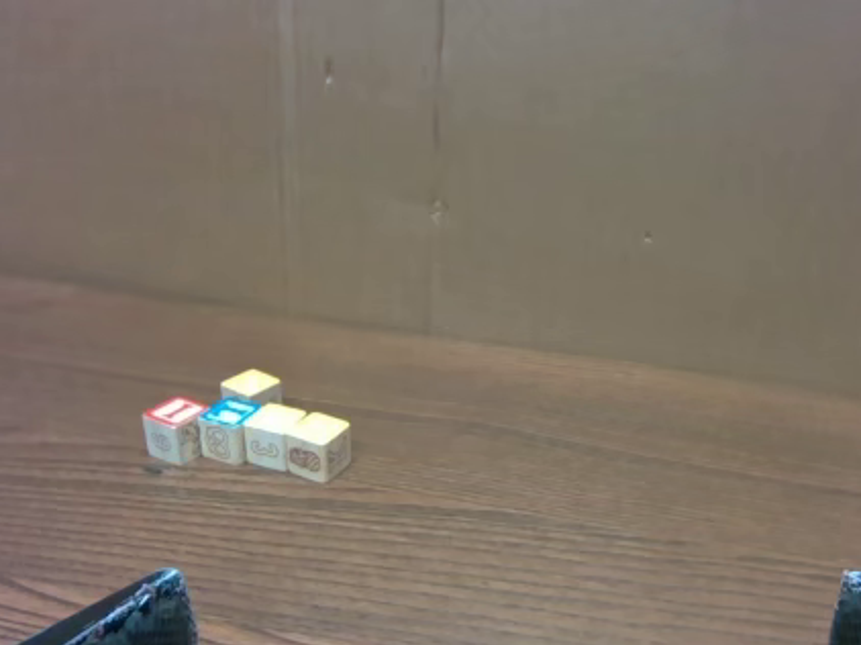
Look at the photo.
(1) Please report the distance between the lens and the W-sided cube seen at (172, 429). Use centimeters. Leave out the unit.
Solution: 42
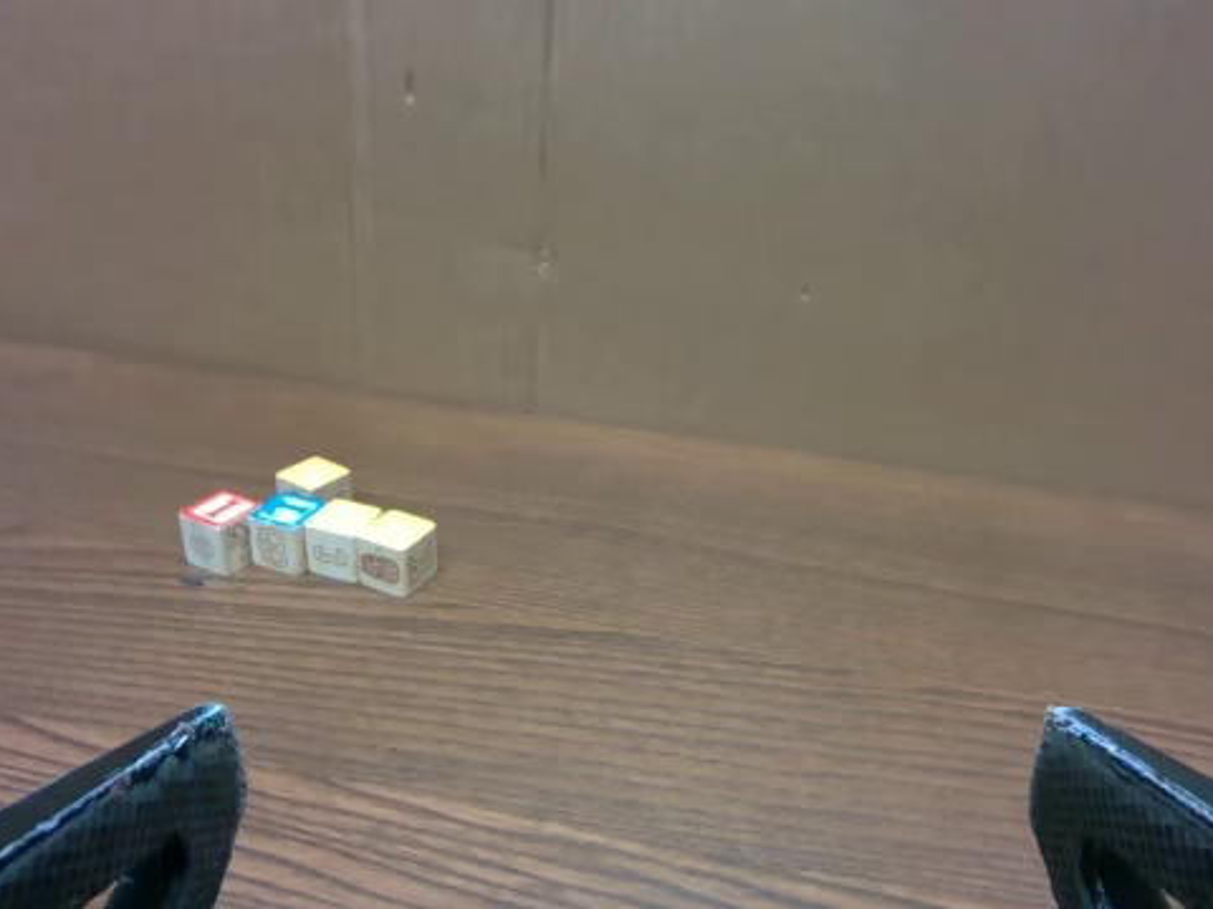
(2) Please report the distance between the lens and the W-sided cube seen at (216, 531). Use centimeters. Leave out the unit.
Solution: 42
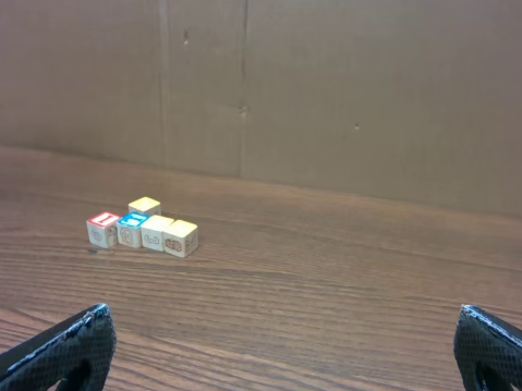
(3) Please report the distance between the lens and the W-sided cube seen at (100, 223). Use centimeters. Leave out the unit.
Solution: 42
